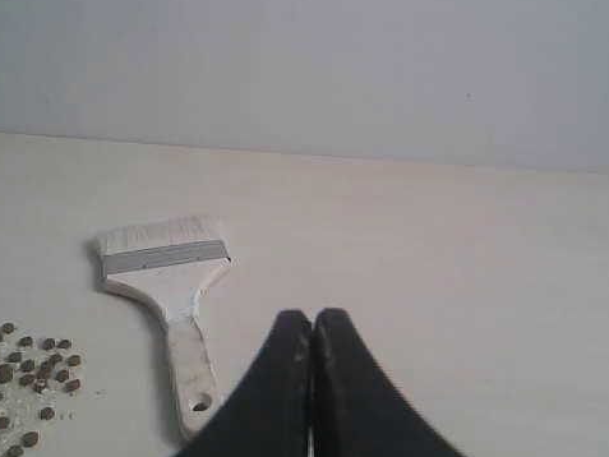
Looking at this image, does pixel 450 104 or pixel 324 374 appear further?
pixel 450 104

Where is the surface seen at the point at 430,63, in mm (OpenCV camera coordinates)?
(128, -167, 626)

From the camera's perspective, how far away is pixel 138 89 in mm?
680

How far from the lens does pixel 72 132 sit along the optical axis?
718mm

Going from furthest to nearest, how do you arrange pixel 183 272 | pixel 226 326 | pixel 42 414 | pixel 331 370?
pixel 183 272 > pixel 226 326 > pixel 42 414 > pixel 331 370

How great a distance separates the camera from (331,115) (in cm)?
66.8

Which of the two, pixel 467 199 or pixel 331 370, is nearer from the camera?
pixel 331 370

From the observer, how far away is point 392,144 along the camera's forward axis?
679 millimetres

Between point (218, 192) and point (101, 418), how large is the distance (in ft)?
0.919

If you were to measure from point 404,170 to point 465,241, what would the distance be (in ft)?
0.477

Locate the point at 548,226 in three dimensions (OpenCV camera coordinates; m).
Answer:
(0.226, -0.002, 0.585)

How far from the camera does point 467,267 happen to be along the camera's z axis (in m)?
0.523

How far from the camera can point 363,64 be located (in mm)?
634

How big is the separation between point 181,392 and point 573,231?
383 millimetres

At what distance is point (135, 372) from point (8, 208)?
0.833 ft

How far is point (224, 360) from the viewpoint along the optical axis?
419mm

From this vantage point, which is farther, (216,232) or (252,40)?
(252,40)

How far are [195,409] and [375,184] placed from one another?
33.1cm

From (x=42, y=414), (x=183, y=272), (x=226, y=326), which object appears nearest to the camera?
(x=42, y=414)

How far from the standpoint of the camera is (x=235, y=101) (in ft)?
2.210

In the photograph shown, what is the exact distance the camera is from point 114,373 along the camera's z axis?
40.7cm

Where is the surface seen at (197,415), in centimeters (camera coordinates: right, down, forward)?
(-6.1, 10.6, 37.1)

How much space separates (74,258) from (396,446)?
1.566 ft
